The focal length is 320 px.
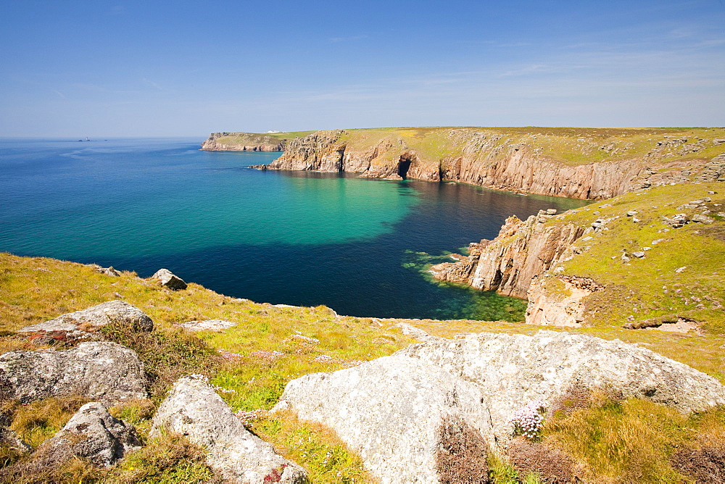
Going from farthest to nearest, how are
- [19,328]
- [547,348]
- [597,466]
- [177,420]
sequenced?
[19,328], [547,348], [177,420], [597,466]

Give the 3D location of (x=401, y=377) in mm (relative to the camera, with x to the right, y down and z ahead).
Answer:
(1545, 5414, 12555)

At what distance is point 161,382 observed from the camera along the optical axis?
13867 millimetres

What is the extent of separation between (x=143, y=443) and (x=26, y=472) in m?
2.88

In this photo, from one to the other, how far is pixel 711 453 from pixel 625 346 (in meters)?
4.22

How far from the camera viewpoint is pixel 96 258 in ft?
237

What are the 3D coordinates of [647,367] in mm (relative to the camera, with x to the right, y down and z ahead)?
(10007, 4424, 11086)

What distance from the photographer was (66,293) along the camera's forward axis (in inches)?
976

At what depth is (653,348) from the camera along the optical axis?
2536 centimetres

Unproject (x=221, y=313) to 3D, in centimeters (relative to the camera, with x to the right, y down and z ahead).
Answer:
(-1275, 646, 2850)

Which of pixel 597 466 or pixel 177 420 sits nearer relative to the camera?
pixel 597 466

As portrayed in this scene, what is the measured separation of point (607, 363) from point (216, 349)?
19309 millimetres

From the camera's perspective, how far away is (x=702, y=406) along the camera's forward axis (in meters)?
10.1

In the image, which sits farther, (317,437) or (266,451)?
(317,437)

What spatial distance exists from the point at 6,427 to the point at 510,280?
72.4 metres

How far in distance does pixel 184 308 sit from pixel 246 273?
4300 centimetres

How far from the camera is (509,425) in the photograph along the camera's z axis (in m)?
11.0

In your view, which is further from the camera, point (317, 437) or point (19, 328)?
point (19, 328)

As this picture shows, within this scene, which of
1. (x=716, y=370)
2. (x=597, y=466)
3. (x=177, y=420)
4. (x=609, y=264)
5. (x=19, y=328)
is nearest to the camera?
(x=597, y=466)

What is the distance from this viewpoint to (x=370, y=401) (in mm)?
12000

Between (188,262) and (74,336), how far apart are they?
64.1 meters

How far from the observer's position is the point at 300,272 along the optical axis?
72.6 metres

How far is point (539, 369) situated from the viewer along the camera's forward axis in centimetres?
1241
